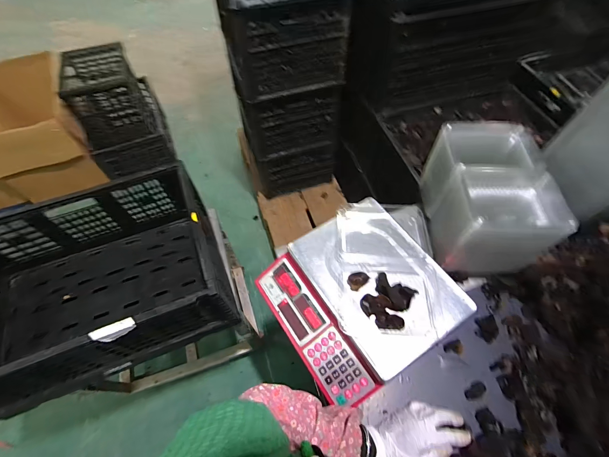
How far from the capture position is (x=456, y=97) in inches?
41.01

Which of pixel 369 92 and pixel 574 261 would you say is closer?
pixel 574 261

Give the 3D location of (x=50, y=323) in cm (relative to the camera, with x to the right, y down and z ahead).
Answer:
(-66.5, 24.8, 79.9)

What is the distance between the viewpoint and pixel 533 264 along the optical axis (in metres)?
0.609

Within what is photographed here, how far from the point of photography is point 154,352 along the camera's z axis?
2.428 feet

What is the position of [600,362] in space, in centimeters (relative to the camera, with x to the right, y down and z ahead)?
(51.8, 23.5, 53.3)

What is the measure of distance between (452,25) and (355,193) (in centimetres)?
69.9

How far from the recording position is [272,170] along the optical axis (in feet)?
4.578

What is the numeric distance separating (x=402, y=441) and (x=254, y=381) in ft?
3.235

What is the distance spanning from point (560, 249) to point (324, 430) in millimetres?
561

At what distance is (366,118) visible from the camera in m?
1.104

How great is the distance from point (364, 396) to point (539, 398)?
311 millimetres

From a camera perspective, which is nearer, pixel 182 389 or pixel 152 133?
pixel 182 389

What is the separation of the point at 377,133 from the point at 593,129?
56.3 centimetres

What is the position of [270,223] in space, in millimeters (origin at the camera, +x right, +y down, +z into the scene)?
(-171, -26, 1524)

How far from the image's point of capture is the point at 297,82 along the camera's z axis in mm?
1070

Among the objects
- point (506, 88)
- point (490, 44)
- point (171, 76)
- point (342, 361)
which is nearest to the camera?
point (342, 361)

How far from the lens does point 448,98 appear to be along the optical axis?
3.412 feet

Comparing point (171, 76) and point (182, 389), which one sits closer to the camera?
point (182, 389)

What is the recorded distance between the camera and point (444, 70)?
0.990 meters

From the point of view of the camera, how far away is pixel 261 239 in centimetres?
164.6

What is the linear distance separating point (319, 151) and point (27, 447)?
1.656 m

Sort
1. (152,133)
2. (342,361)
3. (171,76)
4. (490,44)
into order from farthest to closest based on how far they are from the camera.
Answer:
1. (171,76)
2. (152,133)
3. (490,44)
4. (342,361)
